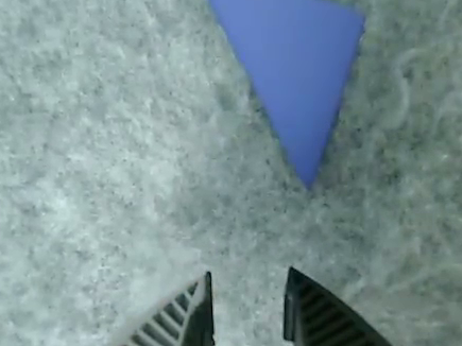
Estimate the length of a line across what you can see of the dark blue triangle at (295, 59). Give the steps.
Physical span ≈ 3.1 cm
Edge pixels: (252, 81), (364, 25)
Apparent span = sqrt((364 - 252)^2 + (81 - 25)^2) = 125 px
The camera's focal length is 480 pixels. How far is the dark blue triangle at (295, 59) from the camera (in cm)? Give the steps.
Depth = focal length * physical span / apparent span = 480 * 3.1 / 125 = 11.9 cm
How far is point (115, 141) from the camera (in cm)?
13.3
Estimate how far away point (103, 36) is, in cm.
12.8
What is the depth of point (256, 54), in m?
0.12
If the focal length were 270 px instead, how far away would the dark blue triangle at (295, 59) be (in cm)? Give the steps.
Depth = focal length * physical span / apparent span = 270 * 3.1 / 125 = 6.7 cm
